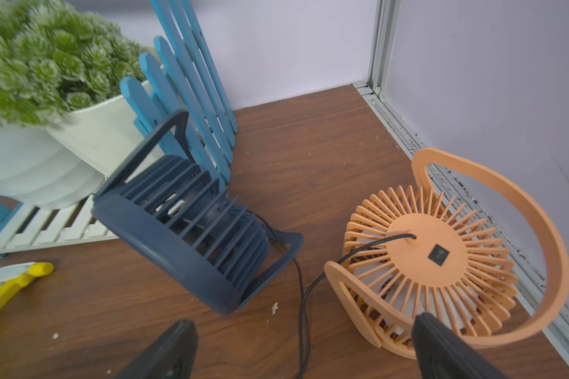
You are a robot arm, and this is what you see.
<question>how much left or right till im lined up with the orange fan near 428,256
A rough figure will do.</question>
<answer>10 cm right.</answer>
<question>Teleop here — fingers closer to the blue fan near 191,235 or the potted plant near 35,59?</question>
<answer>The blue fan.</answer>
<question>Is the rack near 188,86 positioned less than 10 cm from the arm's fingertips?</question>
<answer>Nope.</answer>
<question>How far into the scene is the orange fan near 428,256, counting from the camera? A rough figure will do.</question>
<answer>17 cm.</answer>
